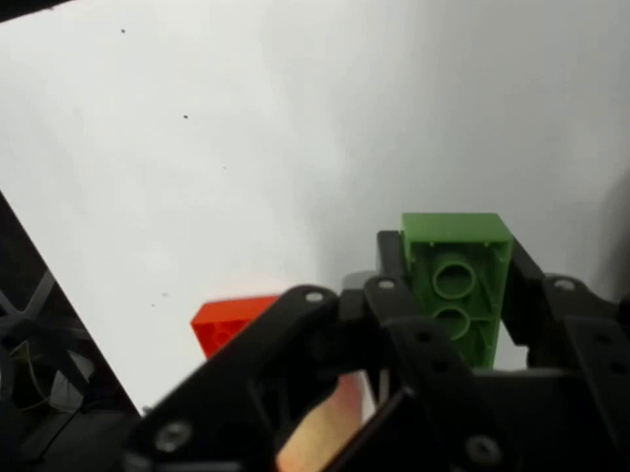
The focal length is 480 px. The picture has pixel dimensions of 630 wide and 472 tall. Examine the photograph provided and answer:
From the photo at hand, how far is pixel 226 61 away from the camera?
22.5 centimetres

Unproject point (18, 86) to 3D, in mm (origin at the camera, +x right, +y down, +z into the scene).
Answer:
(-148, -75, 257)

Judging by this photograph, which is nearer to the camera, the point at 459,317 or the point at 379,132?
the point at 459,317

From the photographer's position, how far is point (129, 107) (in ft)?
0.81

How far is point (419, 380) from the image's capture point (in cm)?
8.3

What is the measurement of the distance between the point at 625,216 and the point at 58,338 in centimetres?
152.5

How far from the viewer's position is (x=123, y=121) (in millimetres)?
253

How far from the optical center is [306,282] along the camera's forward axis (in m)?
0.28

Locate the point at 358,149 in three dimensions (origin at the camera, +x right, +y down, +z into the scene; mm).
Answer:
(21, -42, 231)

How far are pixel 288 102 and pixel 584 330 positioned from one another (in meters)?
0.17

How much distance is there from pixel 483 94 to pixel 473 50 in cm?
1.9

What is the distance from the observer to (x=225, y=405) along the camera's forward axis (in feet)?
0.28

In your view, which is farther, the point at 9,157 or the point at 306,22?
the point at 9,157

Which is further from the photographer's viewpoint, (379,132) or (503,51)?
(379,132)

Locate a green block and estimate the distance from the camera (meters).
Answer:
[455,299], 0.154 meters

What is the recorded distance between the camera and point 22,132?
0.885 ft

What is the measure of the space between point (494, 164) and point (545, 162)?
23mm

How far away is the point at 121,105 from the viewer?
0.25 m
